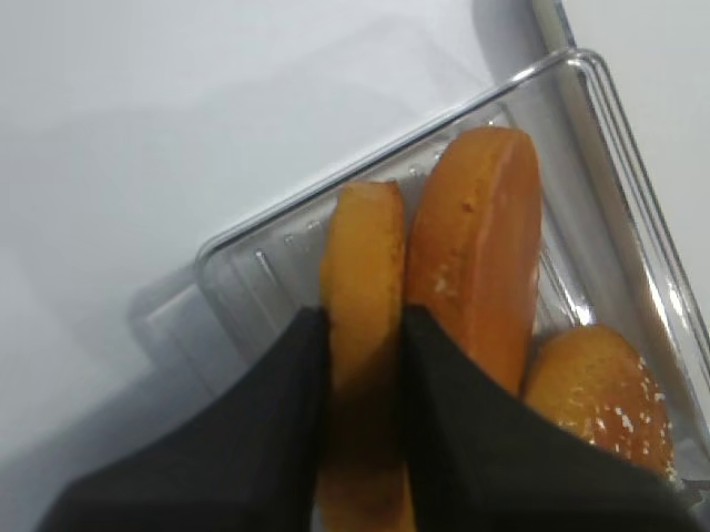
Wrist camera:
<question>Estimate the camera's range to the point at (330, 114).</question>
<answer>0.195 meters</answer>
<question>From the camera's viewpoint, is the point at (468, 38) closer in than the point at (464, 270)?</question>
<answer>no</answer>
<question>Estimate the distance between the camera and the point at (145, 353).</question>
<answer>0.192 meters</answer>
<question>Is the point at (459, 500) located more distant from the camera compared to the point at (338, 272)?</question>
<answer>no</answer>
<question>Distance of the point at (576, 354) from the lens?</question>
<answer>0.184 meters</answer>
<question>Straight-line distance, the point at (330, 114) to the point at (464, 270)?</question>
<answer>0.091 meters</answer>
